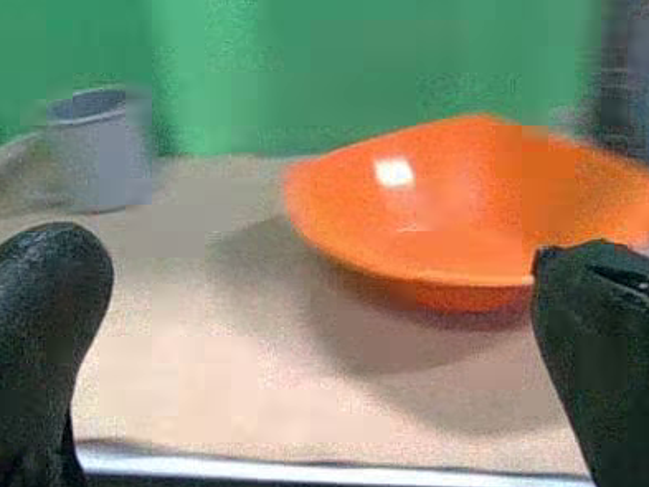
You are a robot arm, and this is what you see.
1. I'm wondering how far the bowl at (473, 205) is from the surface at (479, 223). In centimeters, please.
roughly 1.4 centimeters
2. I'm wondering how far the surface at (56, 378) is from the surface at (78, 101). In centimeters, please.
roughly 49.8 centimeters
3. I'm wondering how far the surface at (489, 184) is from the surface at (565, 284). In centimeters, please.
roughly 37.3 centimeters
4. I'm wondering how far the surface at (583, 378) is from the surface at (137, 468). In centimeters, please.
roughly 25.6 centimeters
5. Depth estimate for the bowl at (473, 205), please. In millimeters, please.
roughly 454 millimeters
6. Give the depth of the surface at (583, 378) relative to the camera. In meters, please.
roughly 0.089 meters
